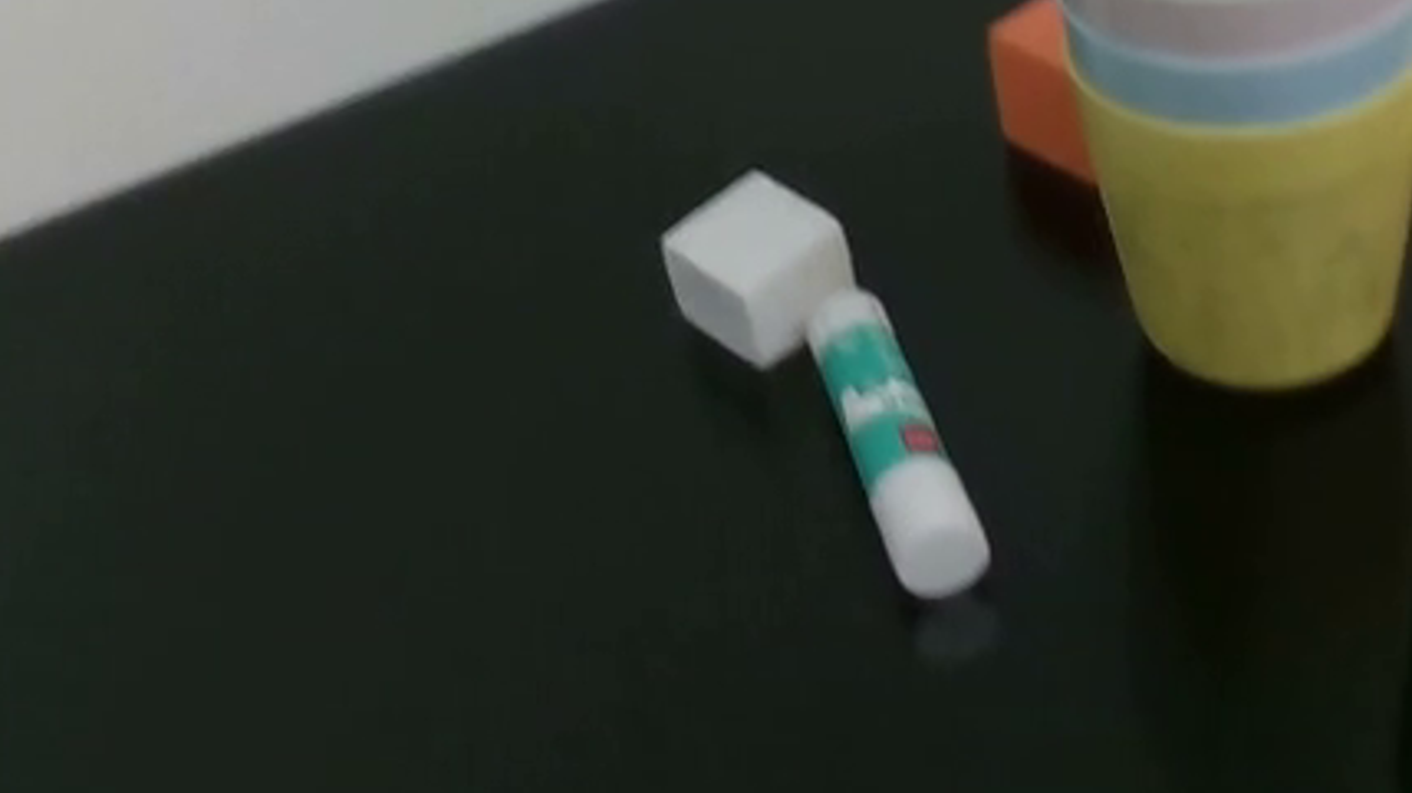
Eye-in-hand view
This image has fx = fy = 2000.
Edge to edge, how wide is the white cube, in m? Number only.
0.04
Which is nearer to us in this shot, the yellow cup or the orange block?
yellow cup
